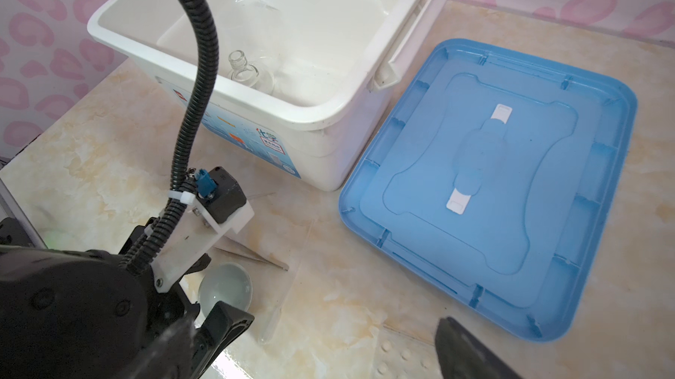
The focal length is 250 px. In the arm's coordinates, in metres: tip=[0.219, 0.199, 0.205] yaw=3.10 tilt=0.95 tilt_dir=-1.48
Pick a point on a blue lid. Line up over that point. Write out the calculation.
Blue lid: at (478, 192)
Spot straight below the gripper: (344, 327)
Offset right in the picture ~ 0.167 m
Offset up in the picture ~ 0.132 m
Picture right, in the arm's axes = (cos(yaw), sin(yaw)) = (cos(3.10), sin(3.10)) = (-0.999, 0.042)
Picture up, in the arm's axes = (-sin(yaw), cos(yaw)) = (-0.042, -0.999)
Move = offset right * picture right + offset up * picture up = 0.167 * (-0.999, 0.042) + 0.132 * (-0.042, -0.999) = (-0.172, -0.125) m
New position = tip + move = (0.219, 0.199) + (-0.172, -0.125) = (0.047, 0.074) m
Distance to move = sqrt((-0.172)**2 + (-0.125)**2) = 0.213 m
Lined up before moving (within 0.02 m)? 0.213 >= 0.02, so no
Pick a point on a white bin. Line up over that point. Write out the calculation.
White bin: at (336, 23)
Spot straight below the gripper: (344, 327)
Offset right in the picture ~ 0.016 m (measured in the arm's xy plane; from this camera angle, the point appears left of the landing spot)
Offset up in the picture ~ 0.352 m
Picture right, in the arm's axes = (cos(yaw), sin(yaw)) = (cos(3.10), sin(3.10)) = (-0.999, 0.042)
Picture up, in the arm's axes = (-sin(yaw), cos(yaw)) = (-0.042, -0.999)
Move = offset right * picture right + offset up * picture up = 0.016 * (-0.999, 0.042) + 0.352 * (-0.042, -0.999) = (-0.031, -0.351) m
New position = tip + move = (0.219, 0.199) + (-0.031, -0.351) = (0.188, -0.152) m
Distance to move = sqrt((-0.031)**2 + (-0.351)**2) = 0.352 m
Lined up before moving (within 0.02 m)? 0.352 >= 0.02, so no
